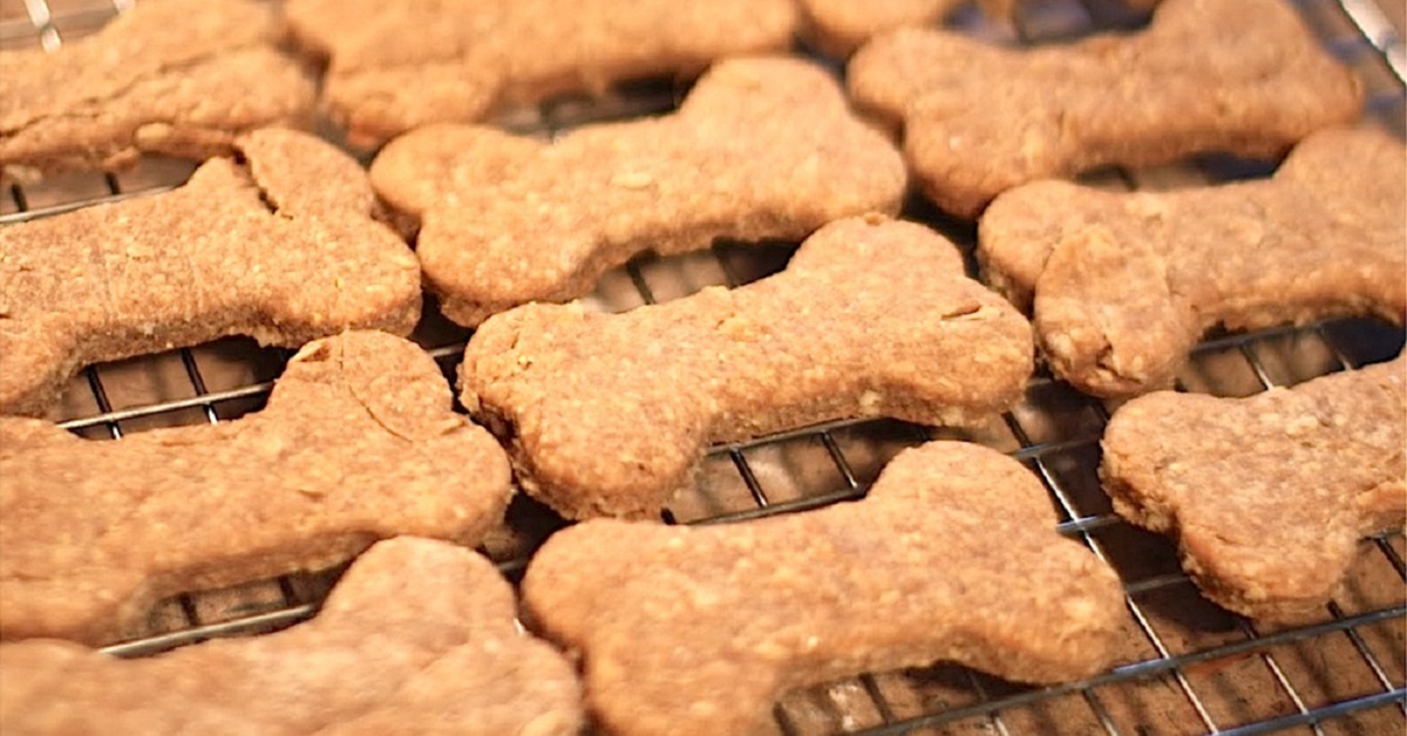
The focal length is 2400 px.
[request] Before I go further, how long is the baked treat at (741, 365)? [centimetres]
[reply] 7.8
